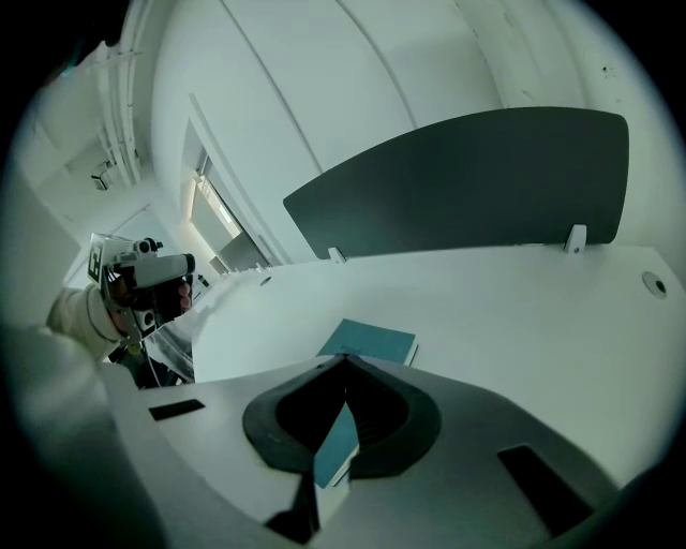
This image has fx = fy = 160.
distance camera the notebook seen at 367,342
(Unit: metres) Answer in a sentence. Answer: The scene depth at the notebook seen at 367,342 is 0.240 m.
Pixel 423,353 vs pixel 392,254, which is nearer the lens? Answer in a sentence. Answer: Comparing pixel 423,353 with pixel 392,254, the nearer to the camera is pixel 423,353.
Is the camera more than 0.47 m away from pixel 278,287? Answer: Yes.
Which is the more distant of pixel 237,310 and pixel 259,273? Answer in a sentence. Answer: In terms of distance to the camera, between pixel 237,310 and pixel 259,273 the larger belongs to pixel 259,273.
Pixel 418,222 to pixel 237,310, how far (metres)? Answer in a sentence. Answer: distance from pixel 418,222 to pixel 237,310 is roughly 0.783 m
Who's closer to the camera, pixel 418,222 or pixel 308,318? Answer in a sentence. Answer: For pixel 418,222 versus pixel 308,318, closer to the camera is pixel 418,222.
